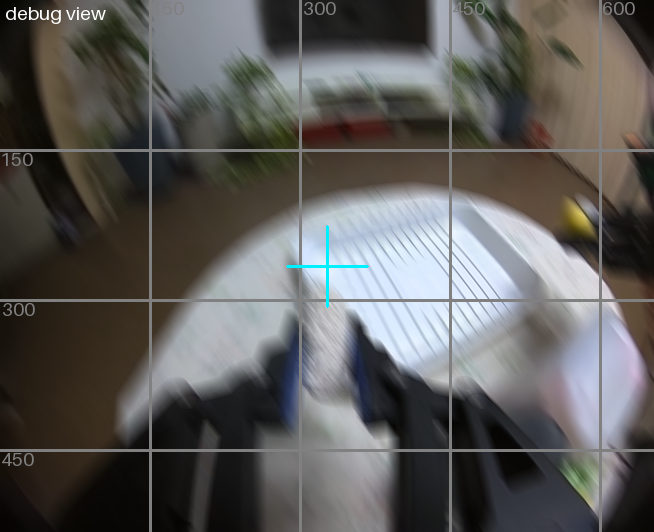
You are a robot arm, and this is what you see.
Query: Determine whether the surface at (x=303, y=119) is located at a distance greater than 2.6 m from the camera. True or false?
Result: false
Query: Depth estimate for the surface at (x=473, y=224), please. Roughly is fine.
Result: 0.3 m
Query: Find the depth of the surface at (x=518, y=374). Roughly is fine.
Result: 0.2 m
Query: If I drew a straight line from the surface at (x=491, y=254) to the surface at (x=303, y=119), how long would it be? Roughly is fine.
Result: 1.5 m
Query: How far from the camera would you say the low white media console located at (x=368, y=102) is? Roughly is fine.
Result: 1.6 m
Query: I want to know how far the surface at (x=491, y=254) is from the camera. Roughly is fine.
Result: 0.3 m
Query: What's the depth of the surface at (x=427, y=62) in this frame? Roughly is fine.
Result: 1.5 m
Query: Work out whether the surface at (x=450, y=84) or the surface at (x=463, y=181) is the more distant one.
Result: the surface at (x=450, y=84)
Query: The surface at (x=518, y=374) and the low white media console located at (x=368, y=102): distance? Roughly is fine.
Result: 2.0 m
